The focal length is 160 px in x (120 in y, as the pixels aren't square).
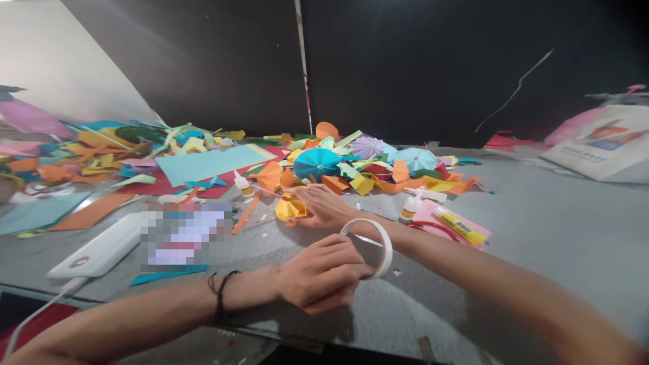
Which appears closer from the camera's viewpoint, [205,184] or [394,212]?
[394,212]

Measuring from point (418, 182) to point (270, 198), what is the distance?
0.42 m

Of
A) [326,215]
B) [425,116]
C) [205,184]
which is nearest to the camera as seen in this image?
[326,215]

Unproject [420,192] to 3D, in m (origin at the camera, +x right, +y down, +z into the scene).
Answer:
(0.238, 0.043, 0.443)

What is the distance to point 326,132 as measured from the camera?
70.7cm

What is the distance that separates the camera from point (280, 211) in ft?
1.26

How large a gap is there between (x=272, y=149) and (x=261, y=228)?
47.9 centimetres

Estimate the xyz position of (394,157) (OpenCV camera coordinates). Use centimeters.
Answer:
(21.8, -10.8, 58.0)

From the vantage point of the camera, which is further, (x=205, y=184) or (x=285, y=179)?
(x=205, y=184)

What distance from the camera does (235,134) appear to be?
82.2 centimetres

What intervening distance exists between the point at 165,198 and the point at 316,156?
0.41 metres

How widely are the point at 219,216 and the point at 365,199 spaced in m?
0.35

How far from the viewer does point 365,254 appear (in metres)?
0.30

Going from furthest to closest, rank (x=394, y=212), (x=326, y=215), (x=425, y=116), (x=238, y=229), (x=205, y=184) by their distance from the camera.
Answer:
1. (x=425, y=116)
2. (x=205, y=184)
3. (x=394, y=212)
4. (x=238, y=229)
5. (x=326, y=215)

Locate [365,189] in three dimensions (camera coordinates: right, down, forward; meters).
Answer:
(0.090, 0.033, 0.449)

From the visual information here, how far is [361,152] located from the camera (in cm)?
55.3

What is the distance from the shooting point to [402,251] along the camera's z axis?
0.768 feet

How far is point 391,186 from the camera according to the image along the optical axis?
0.44 m

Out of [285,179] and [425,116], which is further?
[425,116]

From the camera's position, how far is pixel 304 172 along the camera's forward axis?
1.498ft

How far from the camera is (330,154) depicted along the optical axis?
46.3 cm

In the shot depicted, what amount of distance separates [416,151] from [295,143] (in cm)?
46.1

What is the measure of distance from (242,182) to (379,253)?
36.9cm
